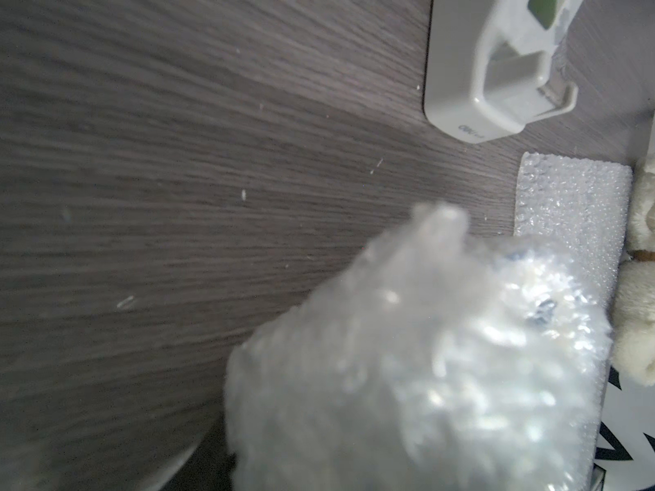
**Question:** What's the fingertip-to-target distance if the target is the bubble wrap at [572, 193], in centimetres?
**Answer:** Roughly 26.8 cm.

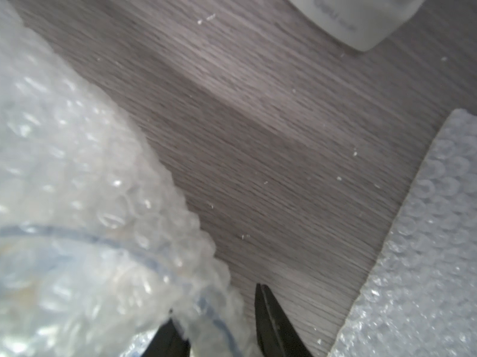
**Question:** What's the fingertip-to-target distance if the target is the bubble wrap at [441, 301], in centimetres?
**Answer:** Roughly 11.9 cm.

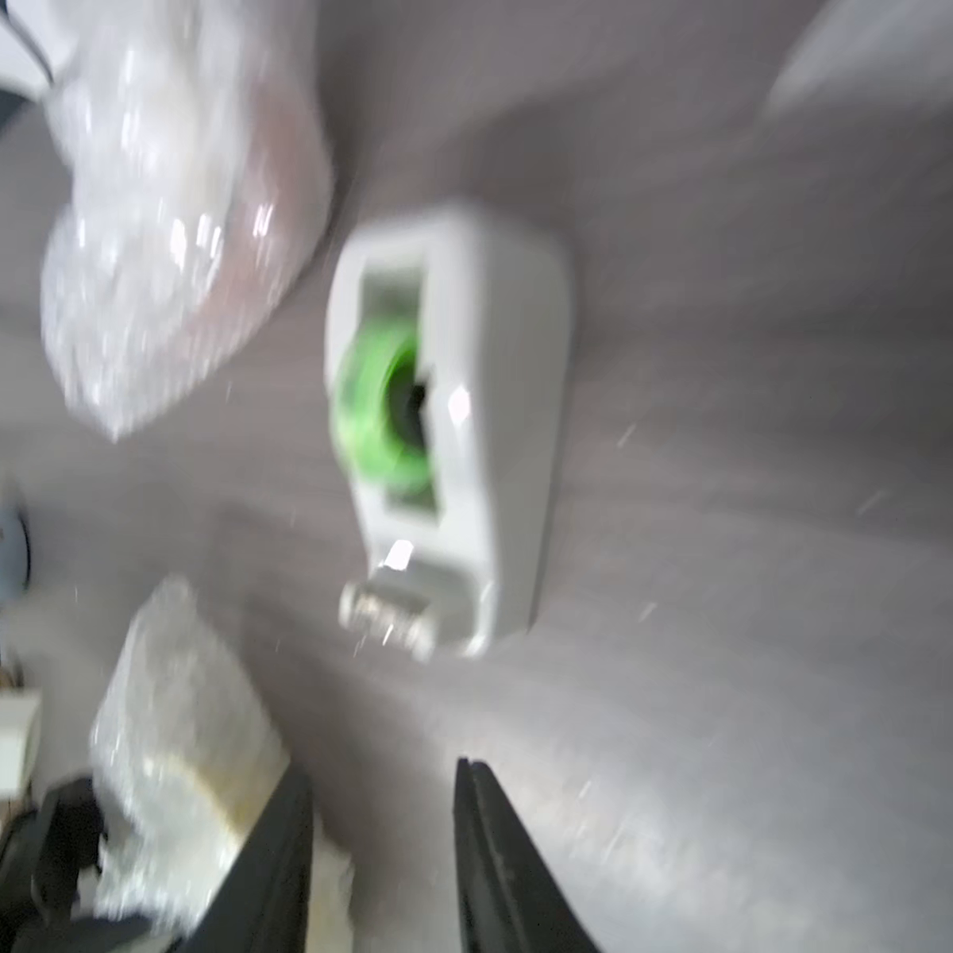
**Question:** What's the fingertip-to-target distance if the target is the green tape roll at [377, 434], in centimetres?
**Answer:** Roughly 7.7 cm.

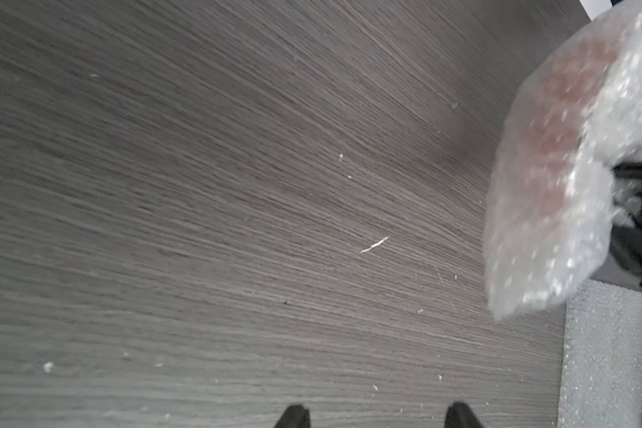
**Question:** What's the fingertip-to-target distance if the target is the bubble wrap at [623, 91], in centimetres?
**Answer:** Roughly 18.4 cm.

